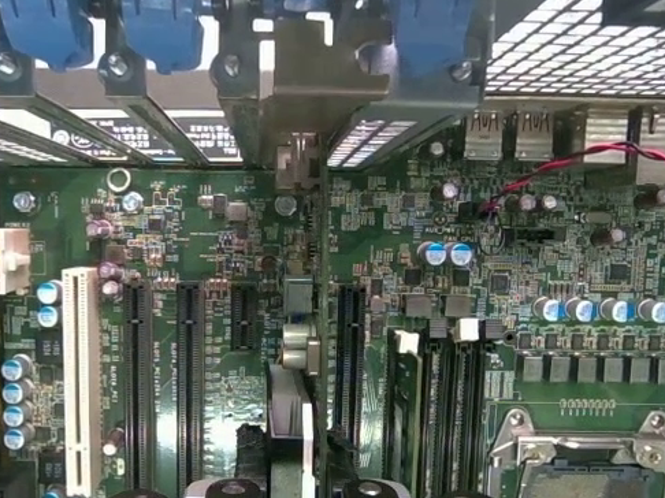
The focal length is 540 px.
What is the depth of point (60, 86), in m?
0.10
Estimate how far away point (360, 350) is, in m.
0.21
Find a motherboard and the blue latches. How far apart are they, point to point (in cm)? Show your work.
Motherboard: at (197, 216), depth ≈ 20.7 cm
Blue latches: at (48, 11), depth ≈ 8.1 cm
Offset in the image plane ≈ 1.8 cm
Depth offset = 20.7 - 8.1 = 12.6 cm
Total distance = √(offset in the image plane² + depth offset²) = √(1.8² + 12.6²) = 12.7 cm
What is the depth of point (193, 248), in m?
0.21
